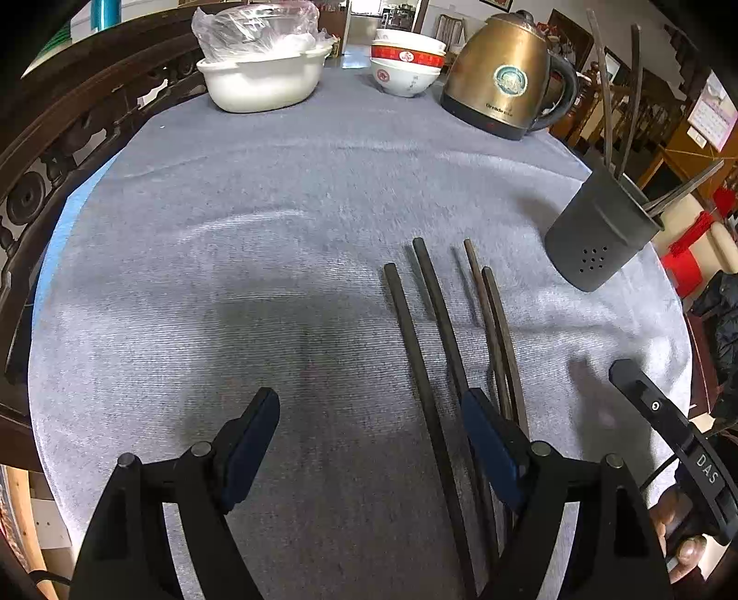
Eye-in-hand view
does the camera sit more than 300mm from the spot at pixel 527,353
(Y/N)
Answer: N.
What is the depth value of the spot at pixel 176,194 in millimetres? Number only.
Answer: 184
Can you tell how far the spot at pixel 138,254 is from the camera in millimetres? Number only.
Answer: 152
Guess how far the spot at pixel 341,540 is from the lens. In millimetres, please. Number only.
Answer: 102
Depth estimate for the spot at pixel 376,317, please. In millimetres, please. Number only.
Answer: 157
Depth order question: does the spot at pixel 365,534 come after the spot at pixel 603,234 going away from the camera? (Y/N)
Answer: N.
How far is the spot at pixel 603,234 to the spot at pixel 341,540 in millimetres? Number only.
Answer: 260
